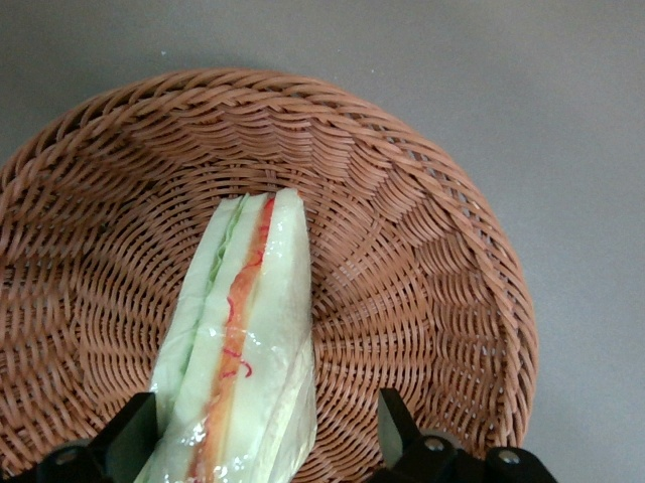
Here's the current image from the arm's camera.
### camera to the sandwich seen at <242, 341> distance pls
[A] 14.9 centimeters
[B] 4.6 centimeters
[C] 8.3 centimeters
[A] 14.9 centimeters

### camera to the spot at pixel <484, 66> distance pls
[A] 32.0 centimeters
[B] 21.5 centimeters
[B] 21.5 centimeters

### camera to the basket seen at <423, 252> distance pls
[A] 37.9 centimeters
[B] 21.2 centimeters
[B] 21.2 centimeters

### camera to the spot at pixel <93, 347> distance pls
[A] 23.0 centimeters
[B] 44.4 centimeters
[A] 23.0 centimeters

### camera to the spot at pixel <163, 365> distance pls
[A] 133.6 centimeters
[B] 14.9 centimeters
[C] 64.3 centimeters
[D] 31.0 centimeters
[B] 14.9 centimeters

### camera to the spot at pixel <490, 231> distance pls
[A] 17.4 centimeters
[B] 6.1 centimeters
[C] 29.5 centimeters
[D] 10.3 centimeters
[A] 17.4 centimeters

